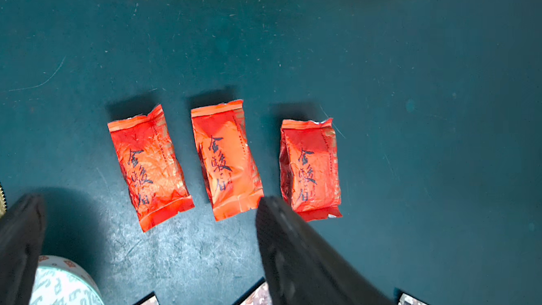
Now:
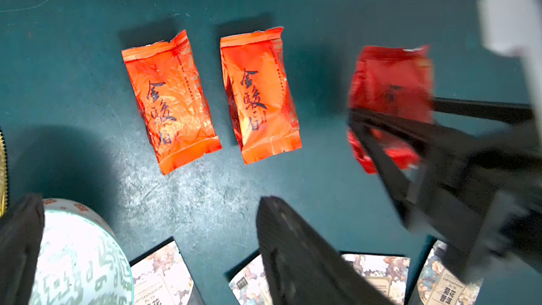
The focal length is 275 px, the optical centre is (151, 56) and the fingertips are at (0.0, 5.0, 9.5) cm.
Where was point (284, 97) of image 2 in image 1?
[246, 160]
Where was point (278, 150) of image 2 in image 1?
[245, 208]
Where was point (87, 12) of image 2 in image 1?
[80, 89]
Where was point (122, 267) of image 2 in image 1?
out of view
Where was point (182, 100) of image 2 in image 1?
[157, 165]
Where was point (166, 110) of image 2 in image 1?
[144, 174]
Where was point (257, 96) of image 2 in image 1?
[223, 160]
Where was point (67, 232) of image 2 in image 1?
[56, 287]
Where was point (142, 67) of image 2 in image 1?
[125, 136]
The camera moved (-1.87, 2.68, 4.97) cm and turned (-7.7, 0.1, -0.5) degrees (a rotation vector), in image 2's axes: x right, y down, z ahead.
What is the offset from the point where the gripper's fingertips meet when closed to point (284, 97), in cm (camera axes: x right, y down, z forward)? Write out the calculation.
In image 1: (246, 160)
Lens distortion: small
With the camera's turn undone = (246, 160) rotated by (7.7, -0.1, 0.5) degrees = (241, 120)
Disparity in x = 241 - 284 = -43 px
Pixels from centre = 241 - 151 = 90 px
Depth = (focal length * move right - pixels from centre * move ahead) / disparity = (275 * (-1.87) - 90 * 4.97) / (-43) = (-514.25 - 447.3) / (-43) = -961.55 / (-43) = 22.4 cm
Right of the camera ≈ 10.9 cm
Down from the camera ≈ 3.1 cm
Offset = (right, down, depth) - fingertips = (10.9, 3.1, 22.4) - (0.0, 5.0, 9.5) = (10.9, -1.9, 12.9) cm
Between the fingers? no
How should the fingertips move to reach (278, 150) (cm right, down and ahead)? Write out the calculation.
In image 1: (245, 208)
Lens distortion: small
With the camera's turn undone = (245, 208) rotated by (7.7, -0.1, 0.5) degrees = (238, 164)
Disparity in x = 238 - 278 = -40 px
Pixels from centre = 238 - 151 = 87 px
Depth = (focal length * move right - pixels from centre * move ahead) / disparity = (275 * (-1.87) - 87 * 4.97) / (-40) = (-514.25 - 432.39) / (-40) = -946.64 / (-40) = 23.7 cm
Right of the camera ≈ 10.9 cm
Down from the camera ≈ 7.5 cm
Offset = (right, down, depth) - fingertips = (10.9, 7.5, 23.7) - (0.0, 5.0, 9.5) = (10.9, 2.5, 14.2) cm
Between the fingers? no
